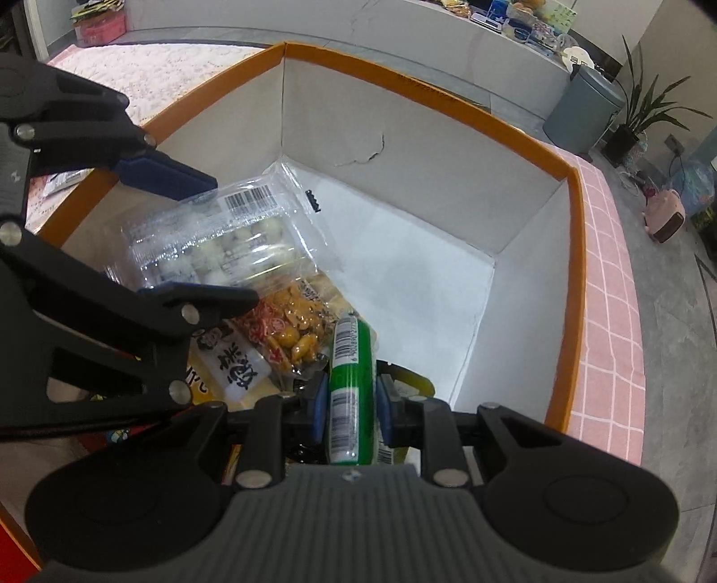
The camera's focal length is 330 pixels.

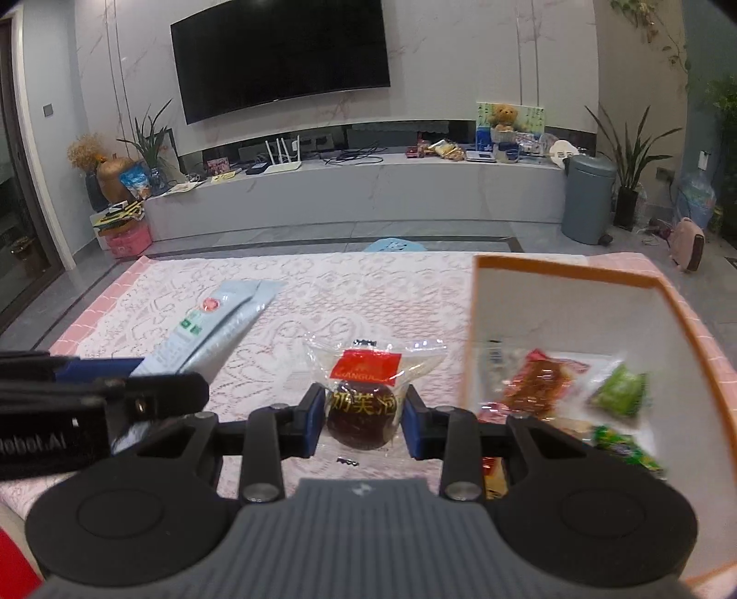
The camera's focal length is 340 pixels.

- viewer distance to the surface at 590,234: 132.2 cm
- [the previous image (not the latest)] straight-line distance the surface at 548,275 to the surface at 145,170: 19.2 cm
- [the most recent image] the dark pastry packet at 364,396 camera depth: 11.2 cm
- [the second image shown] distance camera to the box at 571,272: 28.4 cm
